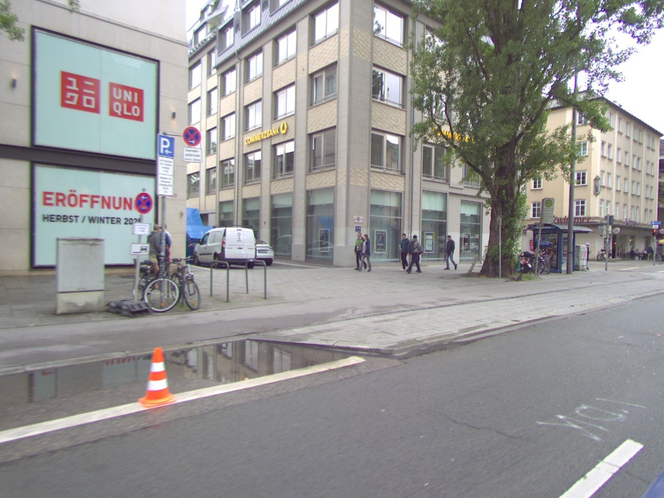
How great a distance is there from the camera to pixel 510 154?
17673 millimetres

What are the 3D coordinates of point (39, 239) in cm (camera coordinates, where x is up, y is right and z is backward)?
(29, -928, -1385)

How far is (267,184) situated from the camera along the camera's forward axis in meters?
28.3

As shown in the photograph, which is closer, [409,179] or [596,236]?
[409,179]

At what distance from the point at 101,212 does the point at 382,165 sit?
14.1 metres

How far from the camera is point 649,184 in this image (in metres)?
52.2

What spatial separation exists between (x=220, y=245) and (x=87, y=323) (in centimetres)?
1131

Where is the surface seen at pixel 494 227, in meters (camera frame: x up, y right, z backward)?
(0.91, 7.00, -18.24)

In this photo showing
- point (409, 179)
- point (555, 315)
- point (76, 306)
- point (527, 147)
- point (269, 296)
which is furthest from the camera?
point (409, 179)

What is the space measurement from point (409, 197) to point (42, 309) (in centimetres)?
1969

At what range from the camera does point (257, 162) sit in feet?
111

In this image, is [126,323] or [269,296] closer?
[126,323]

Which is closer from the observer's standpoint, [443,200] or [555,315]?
[555,315]

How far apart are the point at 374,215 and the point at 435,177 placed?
540cm

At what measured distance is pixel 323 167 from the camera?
78.1ft

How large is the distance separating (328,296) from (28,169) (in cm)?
1047

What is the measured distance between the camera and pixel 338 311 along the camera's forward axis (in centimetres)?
905

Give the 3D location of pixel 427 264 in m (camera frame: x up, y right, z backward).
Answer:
(-0.89, 5.60, -24.93)

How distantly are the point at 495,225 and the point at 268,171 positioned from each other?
15.5m

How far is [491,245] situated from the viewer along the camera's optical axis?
18.4 m

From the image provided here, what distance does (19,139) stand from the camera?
13499 mm

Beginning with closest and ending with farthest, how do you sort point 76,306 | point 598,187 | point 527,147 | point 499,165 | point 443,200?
point 76,306 → point 499,165 → point 527,147 → point 443,200 → point 598,187

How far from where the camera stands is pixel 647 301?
1171 centimetres
